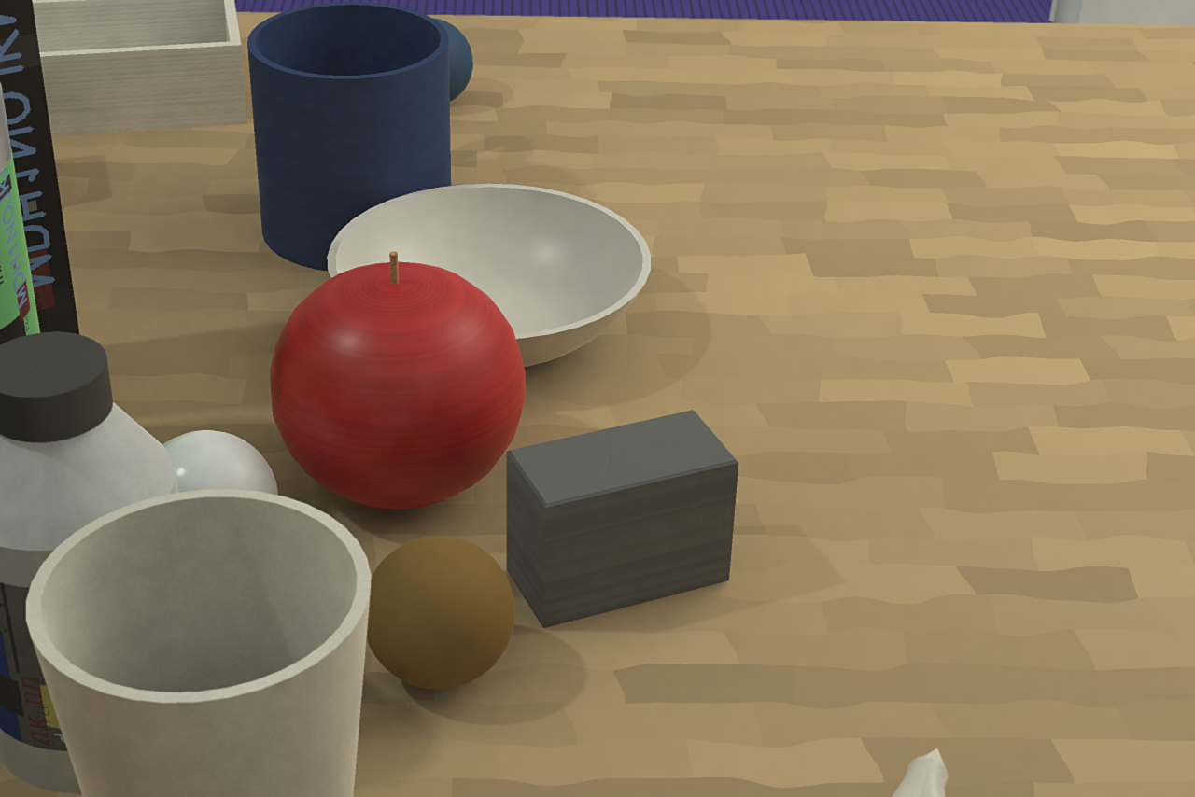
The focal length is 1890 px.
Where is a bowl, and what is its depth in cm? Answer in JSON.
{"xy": [513, 256], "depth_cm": 73.0}
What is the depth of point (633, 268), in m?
0.694
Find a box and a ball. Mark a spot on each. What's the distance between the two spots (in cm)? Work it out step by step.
Box: at (619, 516), depth ≈ 54.8 cm
Ball: at (439, 612), depth ≈ 51.0 cm
Difference across the image ≈ 5.4 cm
Depth difference = 54.8 − 51.0 = 3.8 cm
Distance = √(difference across the image² + depth difference²) = √(5.4² + 3.8²) = 6.6 cm
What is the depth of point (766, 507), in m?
0.614
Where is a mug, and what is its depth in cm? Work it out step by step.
Location: (344, 120)
Edges: (255, 142), (449, 127)
Apparent size = √((449 − 255)² + (142 − 127)²) = 195 px
Real size ≈ 7.4 cm
Distance = focal length × real size ÷ apparent size = 1890 × 7.4 ÷ 195 = 71.7 cm
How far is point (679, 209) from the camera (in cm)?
78.8
